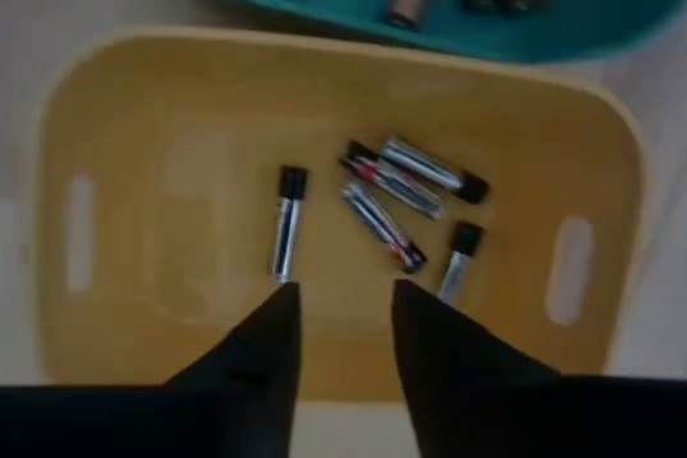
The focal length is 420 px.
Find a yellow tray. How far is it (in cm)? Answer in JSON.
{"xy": [187, 107], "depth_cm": 14.9}
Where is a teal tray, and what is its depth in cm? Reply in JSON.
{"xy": [578, 29], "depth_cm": 13.5}
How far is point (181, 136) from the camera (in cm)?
15.3
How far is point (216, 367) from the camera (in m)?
0.065
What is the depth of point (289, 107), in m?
0.149
